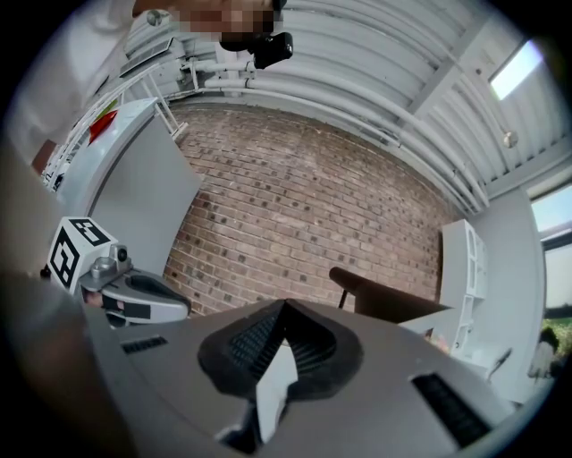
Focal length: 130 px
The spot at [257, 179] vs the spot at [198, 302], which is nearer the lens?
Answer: the spot at [198, 302]
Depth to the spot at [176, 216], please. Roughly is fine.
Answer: 62 centimetres
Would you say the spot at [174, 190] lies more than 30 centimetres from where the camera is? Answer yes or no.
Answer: yes
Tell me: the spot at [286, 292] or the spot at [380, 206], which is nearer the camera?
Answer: the spot at [286, 292]
